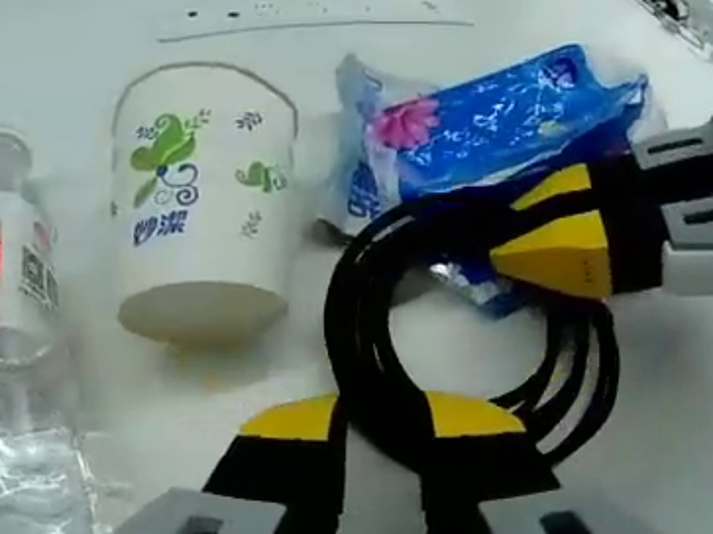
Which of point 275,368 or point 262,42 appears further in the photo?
point 262,42

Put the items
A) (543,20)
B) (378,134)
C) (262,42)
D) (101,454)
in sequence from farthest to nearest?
(543,20), (262,42), (378,134), (101,454)

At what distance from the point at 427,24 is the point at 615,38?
40.5 cm

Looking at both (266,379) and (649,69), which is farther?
(649,69)

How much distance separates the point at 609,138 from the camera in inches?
6.35

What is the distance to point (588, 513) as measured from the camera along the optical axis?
0.054 m

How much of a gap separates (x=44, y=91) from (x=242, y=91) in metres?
0.181

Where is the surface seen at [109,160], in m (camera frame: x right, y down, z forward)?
(-0.124, -0.049, 0.175)

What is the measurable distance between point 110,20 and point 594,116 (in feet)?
1.137

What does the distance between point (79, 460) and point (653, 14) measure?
1516 millimetres

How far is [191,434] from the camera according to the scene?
0.399ft

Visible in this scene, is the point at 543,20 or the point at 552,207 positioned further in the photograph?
the point at 543,20

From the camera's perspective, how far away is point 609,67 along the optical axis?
384 mm

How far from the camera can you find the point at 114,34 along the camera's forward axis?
0.235 m

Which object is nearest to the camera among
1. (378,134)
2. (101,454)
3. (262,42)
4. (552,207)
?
(101,454)

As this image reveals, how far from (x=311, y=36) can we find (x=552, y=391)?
27.6 cm

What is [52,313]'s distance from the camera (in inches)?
3.96

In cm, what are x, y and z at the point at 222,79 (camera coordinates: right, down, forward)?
(-4.7, -6.2, 12.5)

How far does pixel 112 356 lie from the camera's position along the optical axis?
129 mm

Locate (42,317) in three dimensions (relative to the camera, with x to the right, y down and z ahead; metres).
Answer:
(-0.091, 0.018, 0.094)

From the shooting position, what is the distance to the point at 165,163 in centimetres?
10.7

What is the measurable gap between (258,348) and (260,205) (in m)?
0.055

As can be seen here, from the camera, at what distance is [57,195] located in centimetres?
15.8
